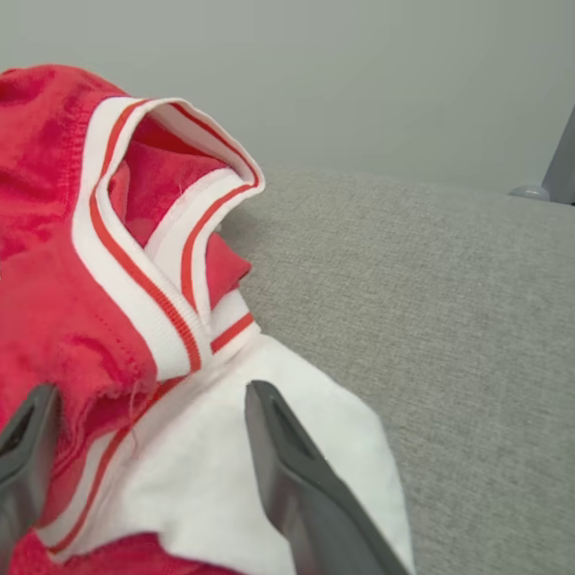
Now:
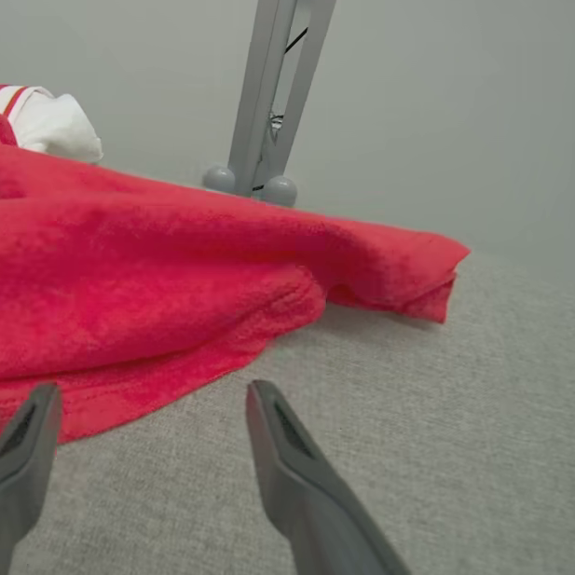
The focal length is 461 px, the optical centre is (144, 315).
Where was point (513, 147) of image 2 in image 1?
out of view
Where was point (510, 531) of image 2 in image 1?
out of view
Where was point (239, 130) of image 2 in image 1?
[563, 148]
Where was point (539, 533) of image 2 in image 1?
out of view
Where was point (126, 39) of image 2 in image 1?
[427, 56]
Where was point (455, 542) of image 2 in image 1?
out of view
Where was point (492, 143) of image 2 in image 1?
out of view
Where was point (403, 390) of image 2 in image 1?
out of view
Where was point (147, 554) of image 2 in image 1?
out of view
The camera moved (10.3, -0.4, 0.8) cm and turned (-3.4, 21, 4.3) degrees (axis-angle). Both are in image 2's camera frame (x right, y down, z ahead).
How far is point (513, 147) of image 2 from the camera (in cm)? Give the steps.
Same point in image 1: out of view, so can't triangulate
Depth by eye ≈ 44.0 cm
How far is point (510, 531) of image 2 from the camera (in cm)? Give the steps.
Same point in image 1: out of view, so can't triangulate
Depth by eye ≈ 13.9 cm
